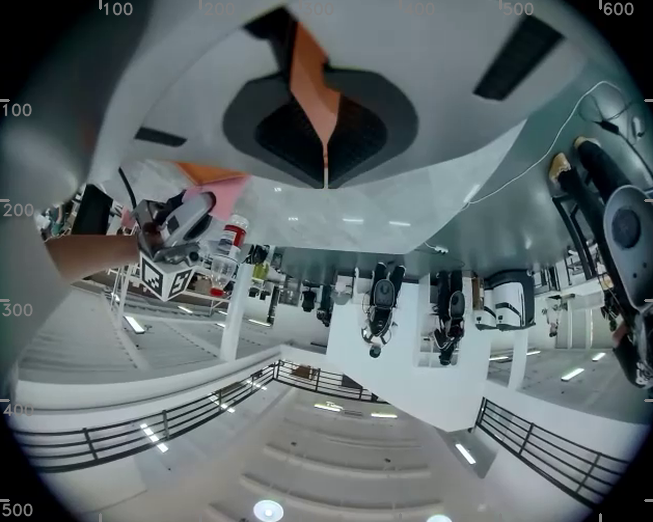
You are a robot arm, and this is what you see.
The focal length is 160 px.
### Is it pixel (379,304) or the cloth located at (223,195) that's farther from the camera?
pixel (379,304)

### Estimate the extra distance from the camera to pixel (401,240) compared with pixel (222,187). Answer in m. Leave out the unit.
0.22

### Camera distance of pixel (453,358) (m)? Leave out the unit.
2.37

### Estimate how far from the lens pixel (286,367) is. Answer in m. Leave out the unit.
4.47

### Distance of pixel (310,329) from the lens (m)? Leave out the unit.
5.39

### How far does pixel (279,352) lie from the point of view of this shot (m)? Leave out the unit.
4.51

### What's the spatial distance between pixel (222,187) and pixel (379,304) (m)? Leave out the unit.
2.64

